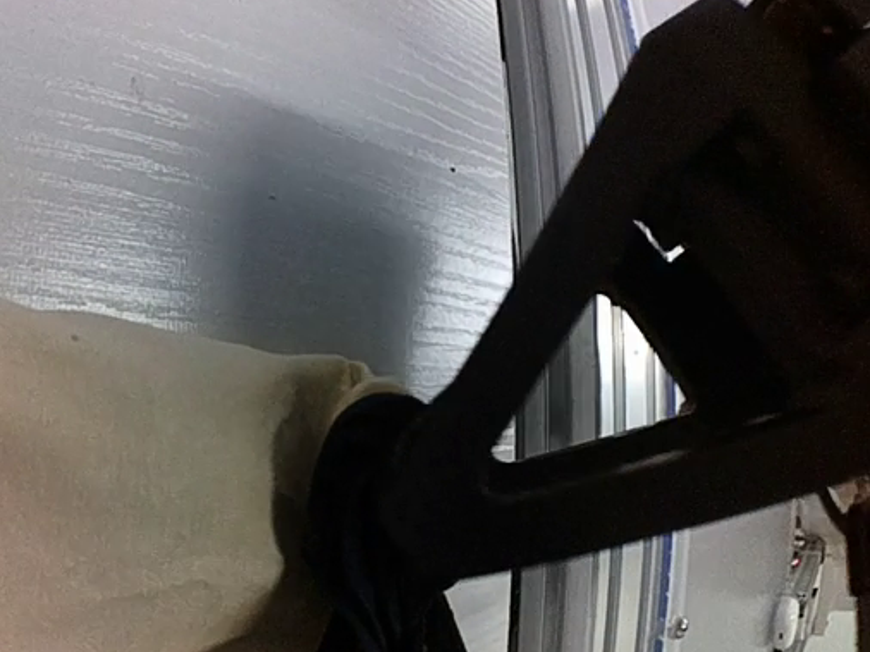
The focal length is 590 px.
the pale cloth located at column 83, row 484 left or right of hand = left
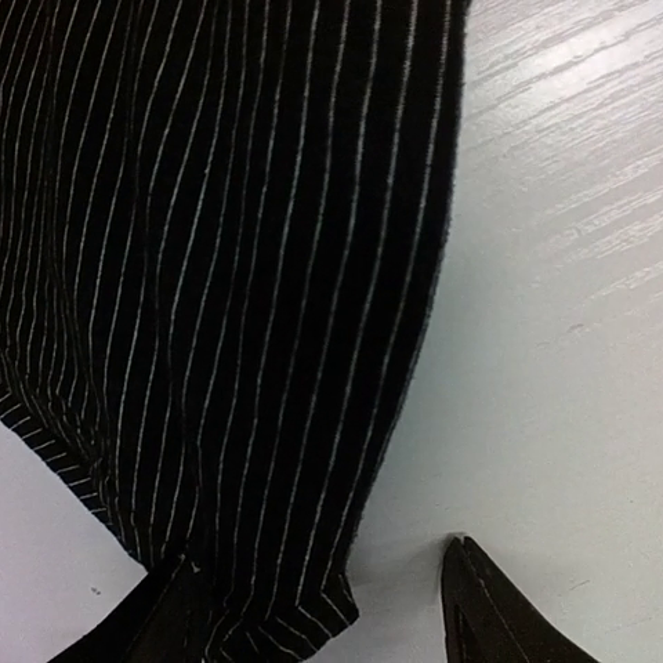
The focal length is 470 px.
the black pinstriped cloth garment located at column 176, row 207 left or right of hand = left
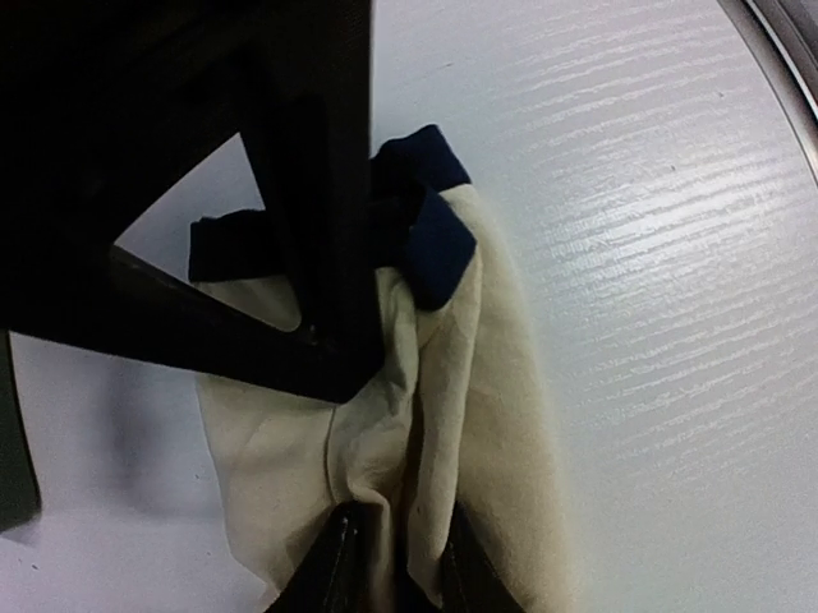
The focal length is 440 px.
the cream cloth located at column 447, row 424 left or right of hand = right
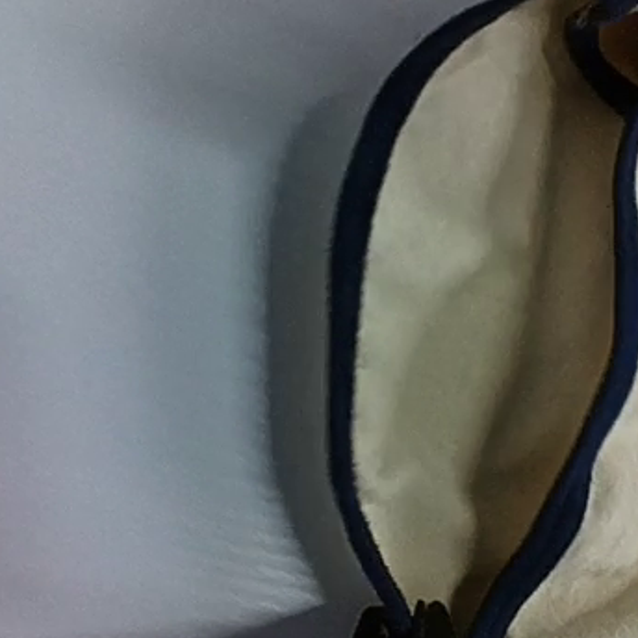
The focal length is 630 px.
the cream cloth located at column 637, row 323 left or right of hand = right
